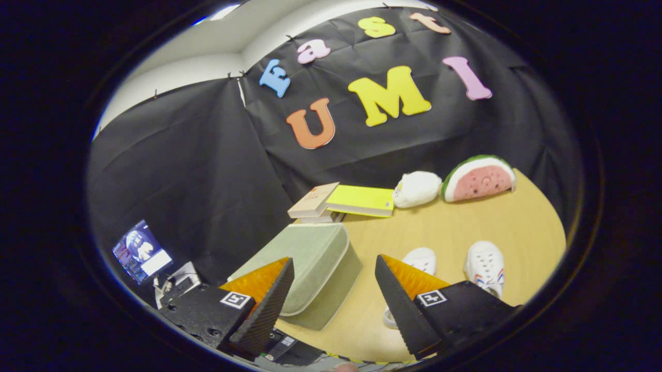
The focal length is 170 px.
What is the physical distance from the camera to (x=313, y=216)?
0.648 meters

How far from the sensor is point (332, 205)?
630mm

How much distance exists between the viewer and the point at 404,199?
1.851ft

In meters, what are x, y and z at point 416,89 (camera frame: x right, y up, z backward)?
(0.394, 0.567, -0.597)

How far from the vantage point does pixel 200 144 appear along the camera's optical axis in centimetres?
77.4

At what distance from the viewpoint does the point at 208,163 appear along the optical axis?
0.820 metres

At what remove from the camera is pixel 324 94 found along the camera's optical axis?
0.805 metres

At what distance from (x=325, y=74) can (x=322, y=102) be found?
0.215 metres

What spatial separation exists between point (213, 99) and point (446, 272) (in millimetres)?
1615

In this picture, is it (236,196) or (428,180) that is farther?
(236,196)

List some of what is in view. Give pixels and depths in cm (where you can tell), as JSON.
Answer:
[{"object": "white plush", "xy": [416, 188], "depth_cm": 53.5}, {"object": "pale sage-green storage box", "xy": [310, 263], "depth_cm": 26.1}, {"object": "pink-and-green watermelon plush", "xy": [478, 178]}, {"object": "yellow book", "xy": [362, 200], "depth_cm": 61.7}, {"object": "light wood-toned table", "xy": [465, 221], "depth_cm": 36.8}, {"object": "beige book", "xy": [313, 200], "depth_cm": 68.5}]

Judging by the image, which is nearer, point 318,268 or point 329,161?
point 318,268

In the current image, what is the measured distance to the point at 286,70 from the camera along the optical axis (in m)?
0.797

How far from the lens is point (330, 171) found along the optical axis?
0.999 meters

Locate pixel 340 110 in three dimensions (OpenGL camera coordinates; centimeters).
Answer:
(2.3, 49.6, -81.9)

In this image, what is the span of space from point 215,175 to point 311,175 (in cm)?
63.9

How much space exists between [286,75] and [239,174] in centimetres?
83.1

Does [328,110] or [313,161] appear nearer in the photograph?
[328,110]
